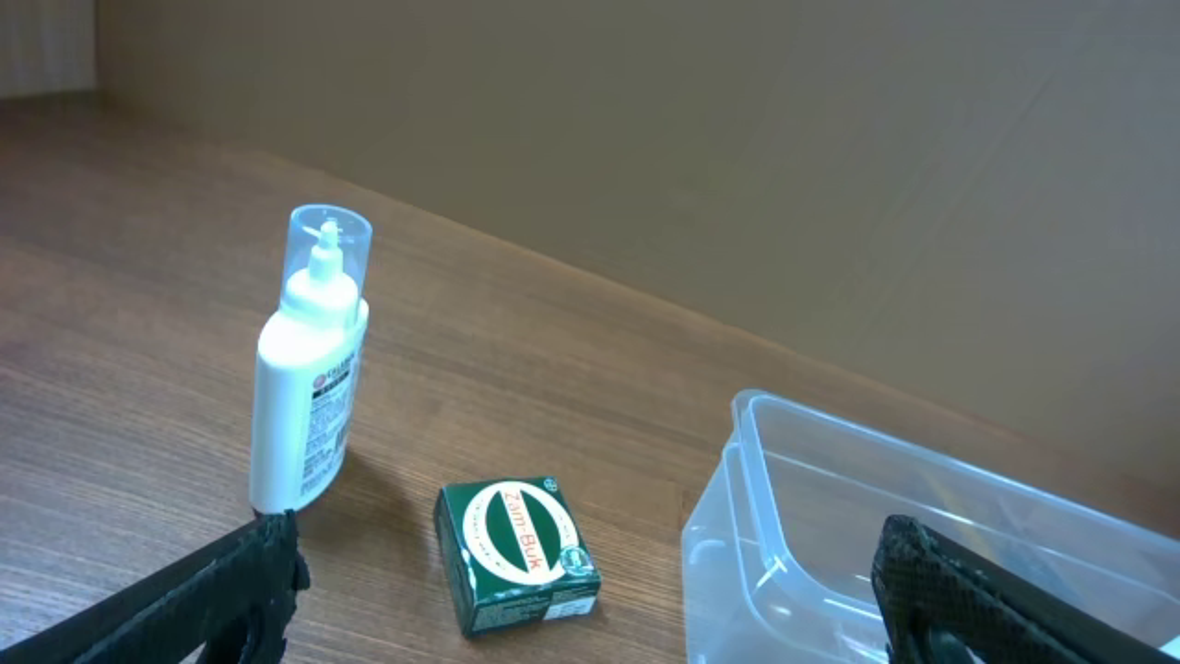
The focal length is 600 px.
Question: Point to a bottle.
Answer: (310, 377)

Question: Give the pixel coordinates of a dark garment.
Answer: Not visible.

